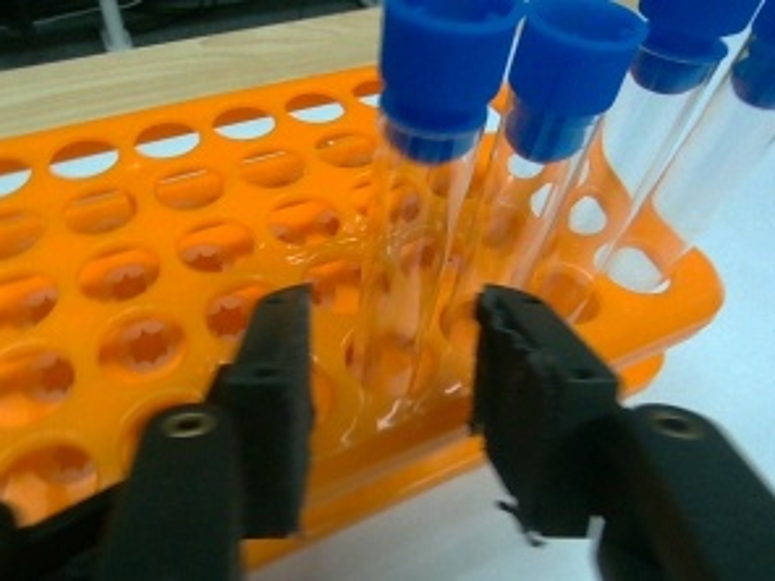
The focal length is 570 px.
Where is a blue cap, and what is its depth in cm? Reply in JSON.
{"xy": [446, 35], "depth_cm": 6.1}
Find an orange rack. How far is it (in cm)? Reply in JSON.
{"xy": [32, 273], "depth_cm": 12.8}
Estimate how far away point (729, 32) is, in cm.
8.1
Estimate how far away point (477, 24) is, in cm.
6.1
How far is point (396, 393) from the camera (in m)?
0.112
